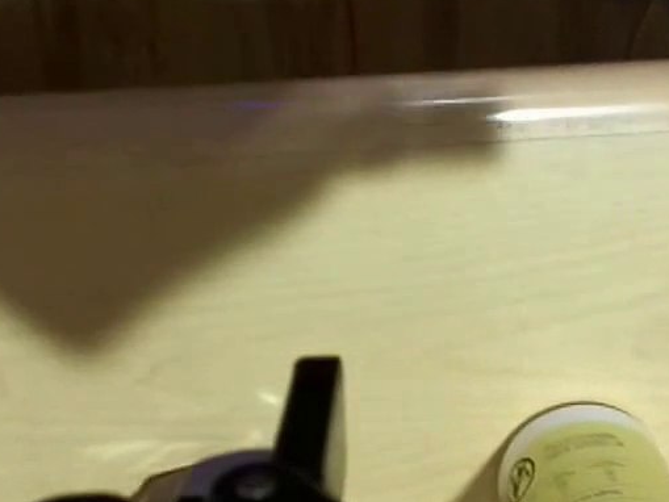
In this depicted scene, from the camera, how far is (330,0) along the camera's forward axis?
1.160 m

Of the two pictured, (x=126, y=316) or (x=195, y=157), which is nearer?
(x=195, y=157)

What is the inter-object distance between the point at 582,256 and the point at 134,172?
203 mm

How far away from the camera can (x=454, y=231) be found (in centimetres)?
43.4

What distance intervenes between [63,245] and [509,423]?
22.7cm

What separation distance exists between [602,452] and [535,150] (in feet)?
0.462

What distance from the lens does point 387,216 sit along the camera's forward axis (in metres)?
0.432

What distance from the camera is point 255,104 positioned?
0.420m

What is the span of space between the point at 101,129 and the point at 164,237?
5.3 centimetres

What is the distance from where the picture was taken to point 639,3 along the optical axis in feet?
3.794

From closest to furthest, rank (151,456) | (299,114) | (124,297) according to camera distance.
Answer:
(299,114) → (124,297) → (151,456)

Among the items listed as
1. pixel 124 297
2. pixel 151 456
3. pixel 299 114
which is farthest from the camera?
pixel 151 456

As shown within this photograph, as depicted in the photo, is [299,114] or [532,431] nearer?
[299,114]

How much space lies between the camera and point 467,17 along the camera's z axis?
1.165 m

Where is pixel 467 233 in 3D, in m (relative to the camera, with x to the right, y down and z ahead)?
(0.061, -0.008, 0.435)

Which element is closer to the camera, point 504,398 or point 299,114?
point 299,114

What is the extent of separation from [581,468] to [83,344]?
235 millimetres

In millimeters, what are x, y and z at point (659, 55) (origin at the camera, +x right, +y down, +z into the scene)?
(404, -243, 1180)

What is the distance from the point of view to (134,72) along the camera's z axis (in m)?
1.197

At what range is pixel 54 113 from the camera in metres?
0.423

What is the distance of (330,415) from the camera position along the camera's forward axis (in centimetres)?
13.5

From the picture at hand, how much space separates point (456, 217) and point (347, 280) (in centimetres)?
5.8

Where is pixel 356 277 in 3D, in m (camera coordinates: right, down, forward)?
(0.011, 0.013, 0.444)
